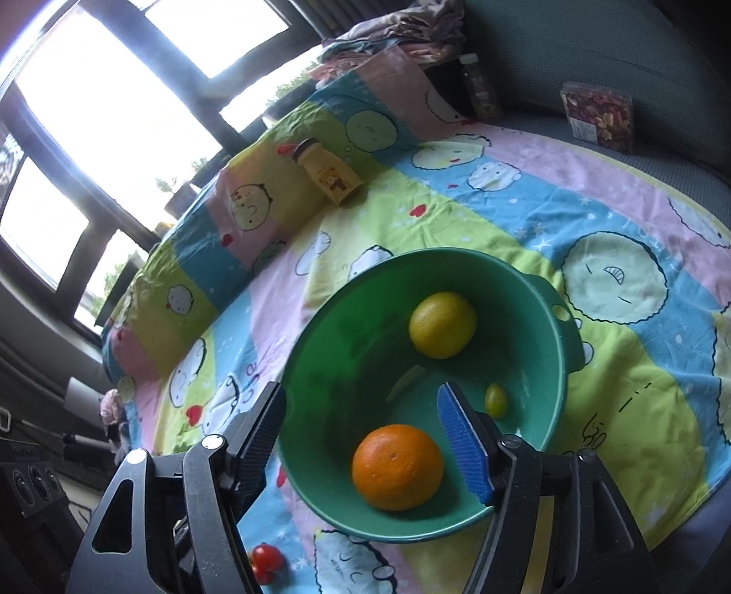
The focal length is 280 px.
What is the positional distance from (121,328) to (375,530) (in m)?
0.78

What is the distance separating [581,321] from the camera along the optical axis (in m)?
0.18

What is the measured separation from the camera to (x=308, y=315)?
1.127ft

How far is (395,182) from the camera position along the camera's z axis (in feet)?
1.46

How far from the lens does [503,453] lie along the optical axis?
69 millimetres

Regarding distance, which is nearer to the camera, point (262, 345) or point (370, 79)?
point (262, 345)

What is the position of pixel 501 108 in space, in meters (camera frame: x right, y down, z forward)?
(0.300, -0.441, 0.434)

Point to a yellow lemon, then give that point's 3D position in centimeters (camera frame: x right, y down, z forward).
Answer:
(442, 323), at (5.9, 0.8, 20.6)

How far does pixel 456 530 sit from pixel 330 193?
1.646 feet

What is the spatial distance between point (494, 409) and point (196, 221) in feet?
2.09

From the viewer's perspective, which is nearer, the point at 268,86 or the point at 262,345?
the point at 262,345

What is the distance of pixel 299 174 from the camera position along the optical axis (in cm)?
49.8

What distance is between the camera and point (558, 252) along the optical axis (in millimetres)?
223

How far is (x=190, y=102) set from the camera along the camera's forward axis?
28.96 inches

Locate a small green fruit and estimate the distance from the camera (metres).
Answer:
[495,400], 0.176 metres

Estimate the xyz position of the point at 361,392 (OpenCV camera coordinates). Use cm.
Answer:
(-0.1, 7.5, 25.7)

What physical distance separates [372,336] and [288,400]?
0.333 feet

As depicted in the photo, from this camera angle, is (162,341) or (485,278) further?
(162,341)

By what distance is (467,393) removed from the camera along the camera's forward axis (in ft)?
0.68

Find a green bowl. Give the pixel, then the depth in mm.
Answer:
(338, 347), 259 mm
